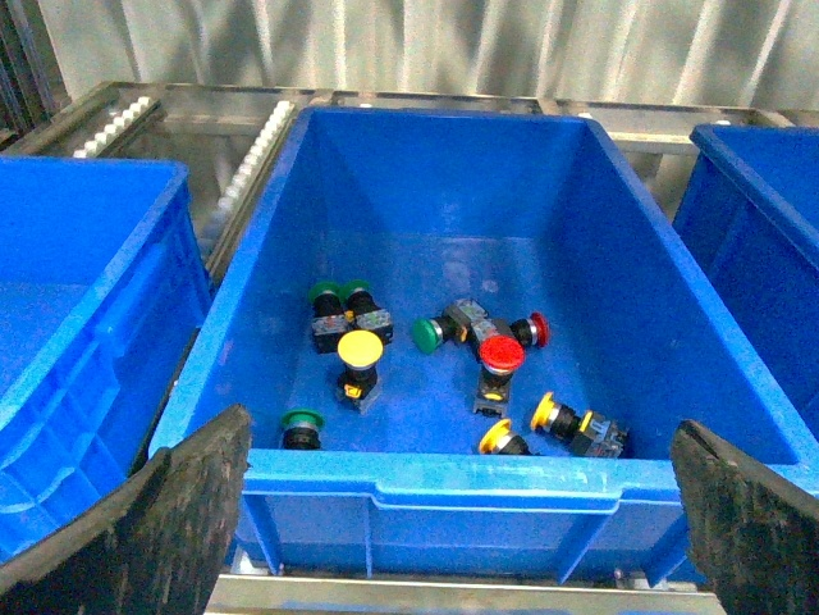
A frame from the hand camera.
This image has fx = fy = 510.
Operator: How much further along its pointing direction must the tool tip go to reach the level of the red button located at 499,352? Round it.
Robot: 29 centimetres
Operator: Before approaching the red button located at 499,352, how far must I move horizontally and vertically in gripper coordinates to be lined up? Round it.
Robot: right by 7 centimetres, down by 18 centimetres
